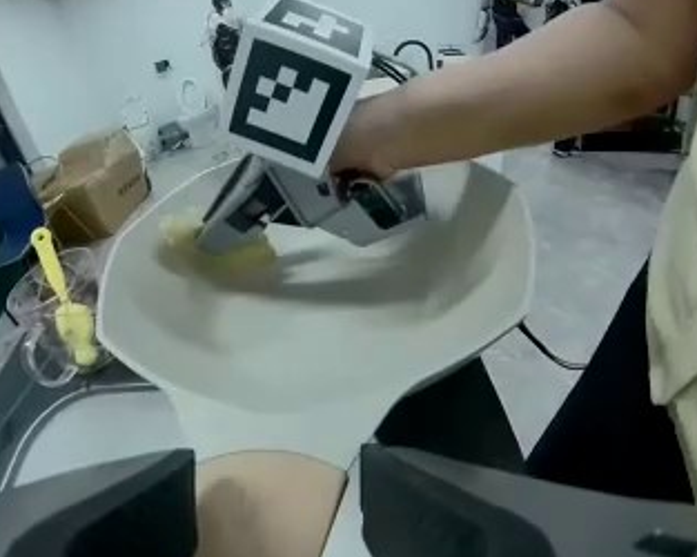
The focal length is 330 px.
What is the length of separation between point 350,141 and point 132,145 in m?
3.070

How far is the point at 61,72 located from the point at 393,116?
4937 millimetres

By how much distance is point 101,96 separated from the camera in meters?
3.386

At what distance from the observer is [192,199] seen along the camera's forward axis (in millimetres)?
308

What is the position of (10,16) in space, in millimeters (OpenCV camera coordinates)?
(-3383, -2924, 1889)

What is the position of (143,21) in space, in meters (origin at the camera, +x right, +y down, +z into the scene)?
(-2.331, -3.238, 3.036)

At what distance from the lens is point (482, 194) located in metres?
0.258

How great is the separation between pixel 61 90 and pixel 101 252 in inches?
110.67

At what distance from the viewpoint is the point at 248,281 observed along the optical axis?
0.284 metres

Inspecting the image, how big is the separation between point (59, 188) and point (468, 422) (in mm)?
2800

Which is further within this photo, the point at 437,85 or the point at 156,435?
the point at 156,435

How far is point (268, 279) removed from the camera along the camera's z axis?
0.287 metres

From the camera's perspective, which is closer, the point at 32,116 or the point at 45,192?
the point at 45,192

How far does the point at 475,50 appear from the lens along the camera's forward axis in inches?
153.91

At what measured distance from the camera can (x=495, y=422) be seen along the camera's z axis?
0.216m

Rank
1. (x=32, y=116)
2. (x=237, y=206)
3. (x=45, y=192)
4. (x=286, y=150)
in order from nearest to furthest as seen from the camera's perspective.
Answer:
(x=286, y=150), (x=237, y=206), (x=45, y=192), (x=32, y=116)

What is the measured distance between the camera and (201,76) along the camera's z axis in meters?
3.611
